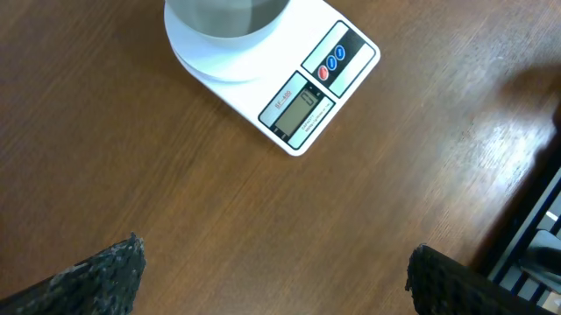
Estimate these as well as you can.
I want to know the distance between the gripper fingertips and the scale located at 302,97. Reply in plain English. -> My estimate: 23.3 centimeters.
